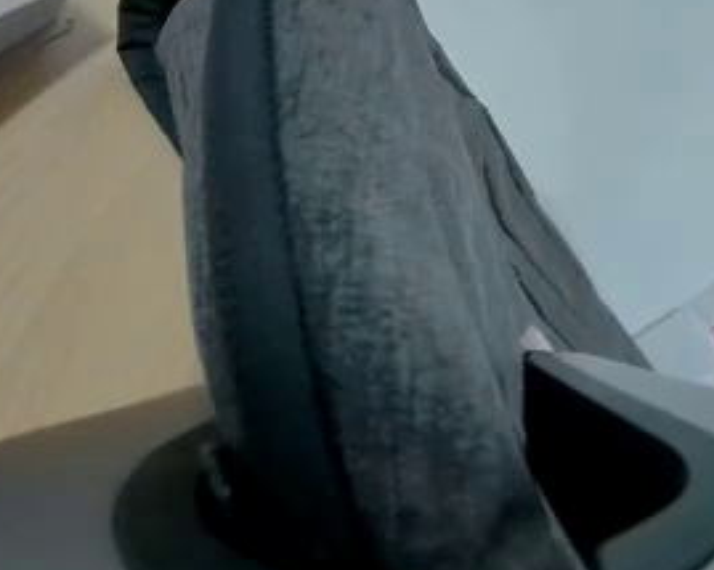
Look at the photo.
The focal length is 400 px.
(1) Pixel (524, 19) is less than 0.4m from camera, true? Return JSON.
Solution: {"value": false}
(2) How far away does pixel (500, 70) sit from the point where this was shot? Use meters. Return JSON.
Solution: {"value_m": 0.669}
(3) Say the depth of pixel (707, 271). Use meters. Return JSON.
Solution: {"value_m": 1.106}
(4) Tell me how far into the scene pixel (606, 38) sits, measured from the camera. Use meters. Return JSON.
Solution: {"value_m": 0.585}
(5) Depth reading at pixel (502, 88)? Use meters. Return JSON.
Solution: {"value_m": 0.699}
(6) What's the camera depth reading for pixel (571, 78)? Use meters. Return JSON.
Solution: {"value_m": 0.661}
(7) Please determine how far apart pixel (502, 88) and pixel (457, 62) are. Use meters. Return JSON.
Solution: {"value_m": 0.114}
